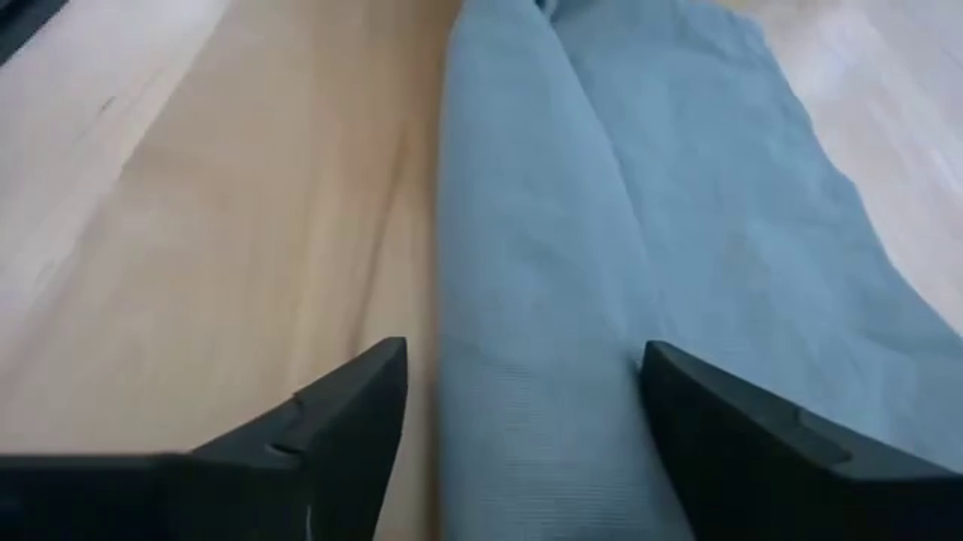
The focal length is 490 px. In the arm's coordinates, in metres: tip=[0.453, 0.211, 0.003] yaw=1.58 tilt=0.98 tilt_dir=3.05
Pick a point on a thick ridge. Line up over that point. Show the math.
Thick ridge: at (525, 271)
Where the gripper would land: (529, 355)
Offset right in the image ≈ -0.002 m
Offset up in the image ≈ 0.018 m
Image right, in the arm's axes = (cos(yaw), sin(yaw)) = (cos(1.58), sin(1.58)) = (-0.009, 1.000)
Image up, in the arm's axes = (-sin(yaw), cos(yaw)) = (-1.000, -0.009)
Move = offset right × image right + offset up × image up = -0.002 × (-0.009, 1.000) + 0.018 × (-1.000, -0.009) = (-0.018, -0.002) m
Goal = tip + move = (0.453, 0.211) + (-0.018, -0.002) = (0.435, 0.209) m
Length of the move = √((-0.018)² + (-0.002)²) = 0.018 m
Lined up already (within 0.02 m)? 0.018 < 0.02, so yes
